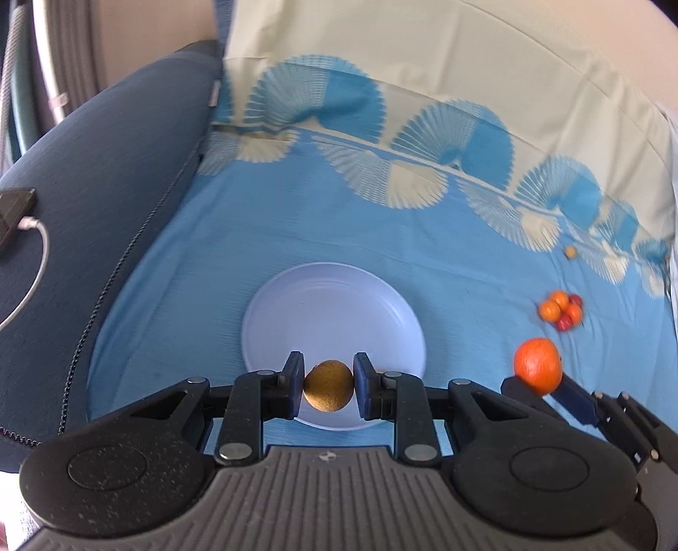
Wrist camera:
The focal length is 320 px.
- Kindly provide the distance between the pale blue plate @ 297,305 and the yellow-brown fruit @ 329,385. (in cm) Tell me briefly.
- The pale blue plate @ 297,305 and the yellow-brown fruit @ 329,385 sit about 23.1 cm from each other.
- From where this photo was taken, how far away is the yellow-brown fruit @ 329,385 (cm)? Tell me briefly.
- The yellow-brown fruit @ 329,385 is at a depth of 12.8 cm.
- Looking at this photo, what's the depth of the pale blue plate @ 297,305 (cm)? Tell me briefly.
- The pale blue plate @ 297,305 appears at a camera distance of 35.5 cm.
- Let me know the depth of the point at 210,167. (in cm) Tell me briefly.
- In camera coordinates, the point at 210,167 has a depth of 47.2 cm.
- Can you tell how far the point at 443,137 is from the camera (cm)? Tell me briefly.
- In camera coordinates, the point at 443,137 has a depth of 53.9 cm.
